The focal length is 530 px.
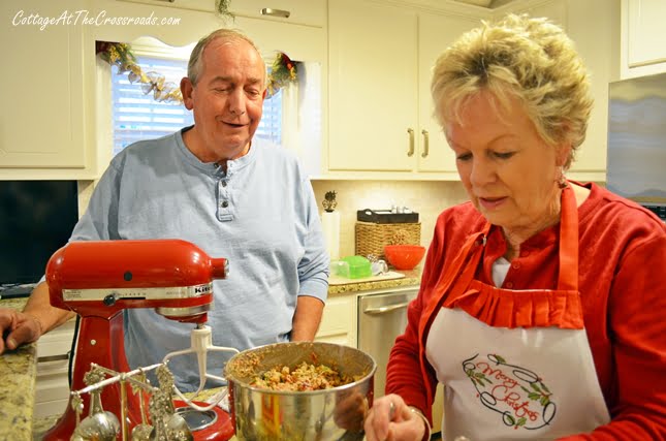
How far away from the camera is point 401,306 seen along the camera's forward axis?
117 inches

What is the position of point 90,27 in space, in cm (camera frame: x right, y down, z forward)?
(-112, -89, 244)

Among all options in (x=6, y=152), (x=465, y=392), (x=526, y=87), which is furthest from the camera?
(x=6, y=152)

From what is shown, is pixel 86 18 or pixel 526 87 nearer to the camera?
pixel 526 87

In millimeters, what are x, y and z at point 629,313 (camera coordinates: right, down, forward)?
(486, 152, 868)

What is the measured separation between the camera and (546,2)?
321cm

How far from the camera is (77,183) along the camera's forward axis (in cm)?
270

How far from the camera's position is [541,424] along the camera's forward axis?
951 mm

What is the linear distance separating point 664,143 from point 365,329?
66.9 inches

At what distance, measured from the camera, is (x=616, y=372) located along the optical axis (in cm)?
90

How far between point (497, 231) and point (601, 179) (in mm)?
2243

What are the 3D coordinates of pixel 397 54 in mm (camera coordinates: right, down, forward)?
(390, -1013, 3227)

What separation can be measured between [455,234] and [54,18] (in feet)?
7.00

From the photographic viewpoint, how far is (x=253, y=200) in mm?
1466

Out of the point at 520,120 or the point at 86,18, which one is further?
the point at 86,18

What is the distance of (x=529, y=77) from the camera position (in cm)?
90

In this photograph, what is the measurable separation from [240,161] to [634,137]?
6.43 feet

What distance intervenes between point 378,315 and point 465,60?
2.14m

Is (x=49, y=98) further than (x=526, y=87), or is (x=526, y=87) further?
(x=49, y=98)

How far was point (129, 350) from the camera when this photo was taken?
4.56 ft

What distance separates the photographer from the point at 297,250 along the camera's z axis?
152 cm

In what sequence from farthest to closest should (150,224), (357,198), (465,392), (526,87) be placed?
1. (357,198)
2. (150,224)
3. (465,392)
4. (526,87)

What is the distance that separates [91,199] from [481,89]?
41.7 inches
